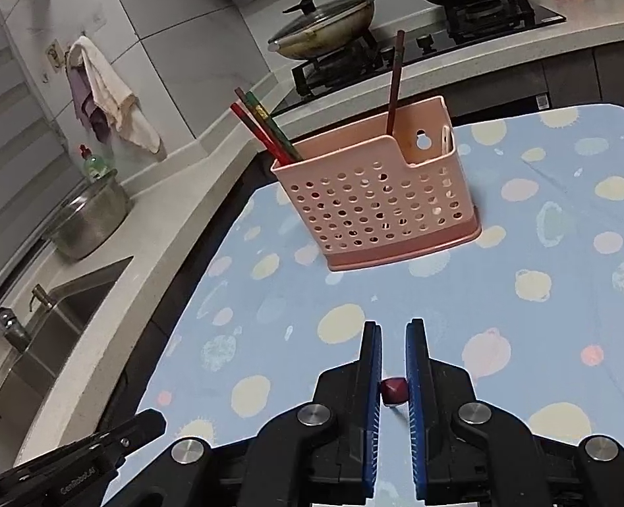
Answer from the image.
The distance between the lens and the point at (459,440) is 72 millimeters.
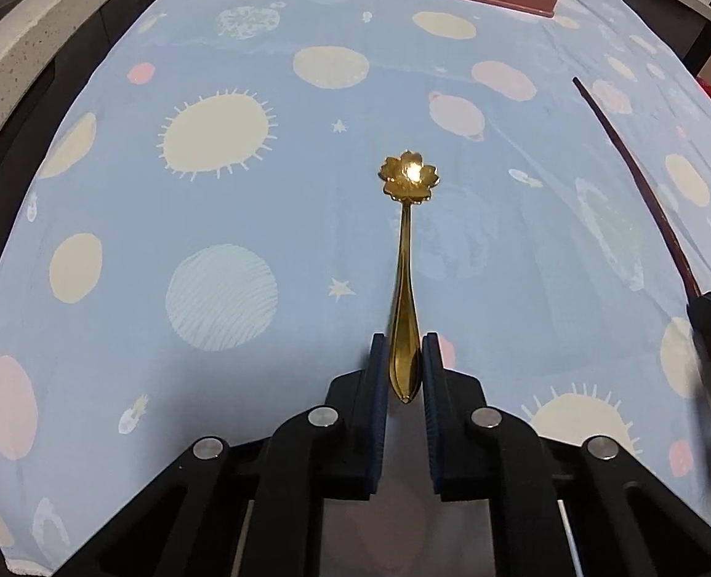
The distance between the lens and the point at (465,275) is 158 millimeters.
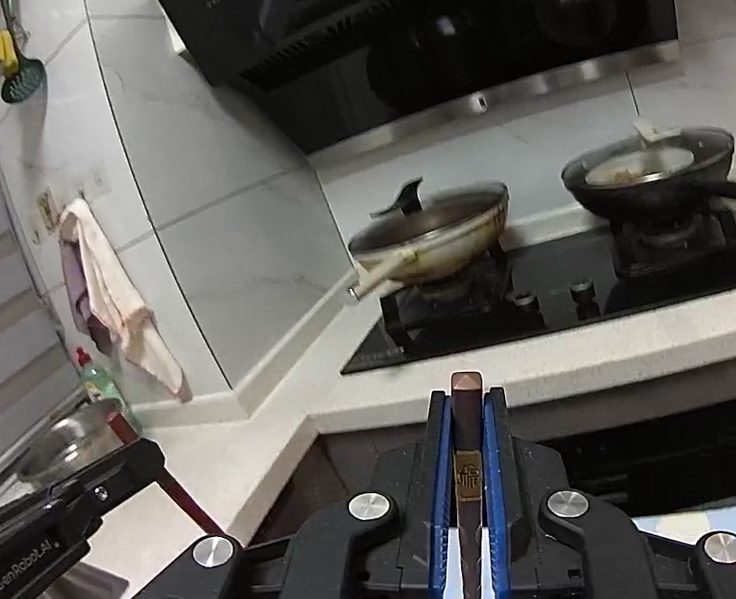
The distance between the lens and the point at (613,25) is 793 millimeters.
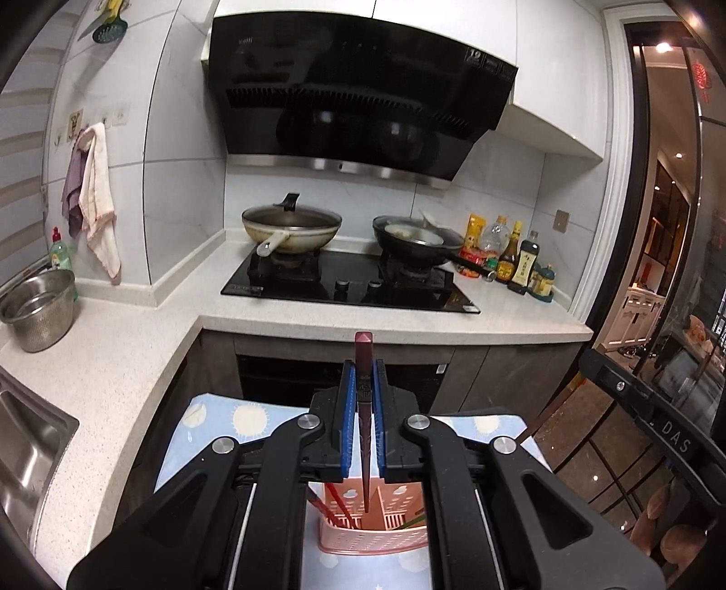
The distance between the lens and the point at (479,70) is 556 millimeters.
